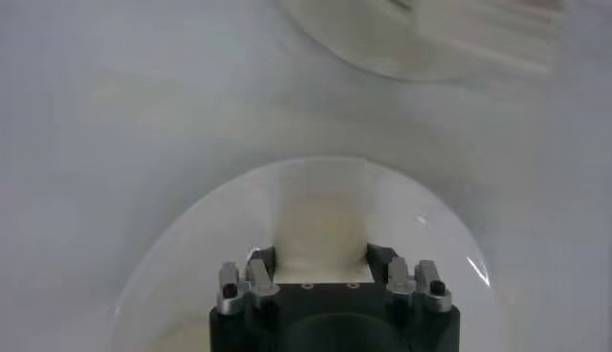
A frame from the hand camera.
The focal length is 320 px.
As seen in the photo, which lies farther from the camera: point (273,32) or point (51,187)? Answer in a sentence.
My answer is point (273,32).
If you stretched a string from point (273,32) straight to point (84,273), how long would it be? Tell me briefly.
approx 0.238 metres
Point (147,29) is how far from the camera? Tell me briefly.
0.245 metres or so.
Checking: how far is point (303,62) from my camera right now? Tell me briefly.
0.271 metres or so.
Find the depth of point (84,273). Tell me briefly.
Somewhere near 0.224 metres.
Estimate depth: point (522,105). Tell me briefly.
About 0.320 metres from the camera.
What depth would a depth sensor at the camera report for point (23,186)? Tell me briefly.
Close to 0.220 metres.
